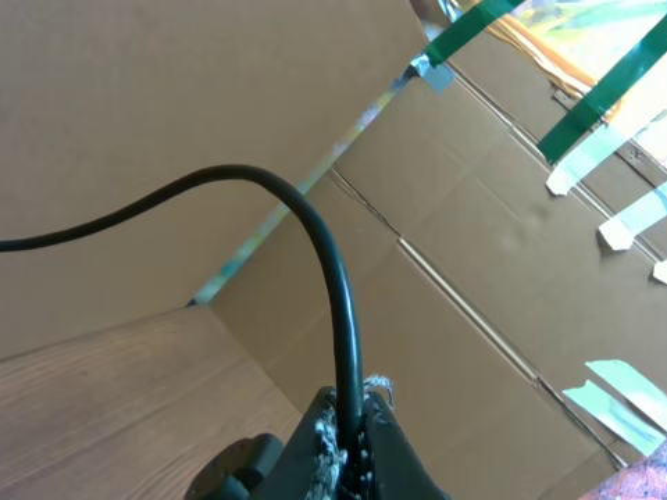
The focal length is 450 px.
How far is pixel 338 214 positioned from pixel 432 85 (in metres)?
0.327

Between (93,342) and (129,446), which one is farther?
(93,342)

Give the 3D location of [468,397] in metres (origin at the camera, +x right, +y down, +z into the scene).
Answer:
(0.277, 0.302, 0.907)

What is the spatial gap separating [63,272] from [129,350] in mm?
264

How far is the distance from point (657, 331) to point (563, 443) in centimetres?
27.9

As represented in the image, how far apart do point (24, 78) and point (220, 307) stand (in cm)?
77.2

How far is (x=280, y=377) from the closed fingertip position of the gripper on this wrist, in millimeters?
995

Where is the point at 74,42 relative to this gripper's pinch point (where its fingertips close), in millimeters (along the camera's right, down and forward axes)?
(-218, -206, 287)

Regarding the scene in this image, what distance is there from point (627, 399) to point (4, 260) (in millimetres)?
999

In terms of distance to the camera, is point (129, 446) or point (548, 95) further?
point (548, 95)

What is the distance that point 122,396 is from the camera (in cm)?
74.1

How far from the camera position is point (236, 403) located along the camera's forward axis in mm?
911

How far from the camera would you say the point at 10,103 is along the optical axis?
15.08 inches

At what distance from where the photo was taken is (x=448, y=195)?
89.9 centimetres

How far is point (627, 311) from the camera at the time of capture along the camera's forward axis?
0.804 m

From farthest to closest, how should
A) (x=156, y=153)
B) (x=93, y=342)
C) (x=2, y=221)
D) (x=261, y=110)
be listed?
(x=93, y=342)
(x=261, y=110)
(x=156, y=153)
(x=2, y=221)

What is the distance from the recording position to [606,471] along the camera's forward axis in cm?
83.1

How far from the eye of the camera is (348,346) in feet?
0.309

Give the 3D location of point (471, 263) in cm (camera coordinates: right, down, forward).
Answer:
(27.8, 2.6, 89.2)

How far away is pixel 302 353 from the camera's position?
3.368 feet

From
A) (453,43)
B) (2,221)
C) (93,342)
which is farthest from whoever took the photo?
(453,43)

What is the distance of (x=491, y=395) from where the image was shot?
0.892 metres

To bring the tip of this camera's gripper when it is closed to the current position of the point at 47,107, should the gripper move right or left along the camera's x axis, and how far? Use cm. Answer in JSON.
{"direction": "left", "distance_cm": 25.7}

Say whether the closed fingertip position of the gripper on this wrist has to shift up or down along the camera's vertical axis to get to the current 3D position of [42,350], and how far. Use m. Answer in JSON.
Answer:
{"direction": "down", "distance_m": 0.120}

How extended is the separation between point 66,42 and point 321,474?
0.433m

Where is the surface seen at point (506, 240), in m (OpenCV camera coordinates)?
(0.339, -0.018, 0.867)
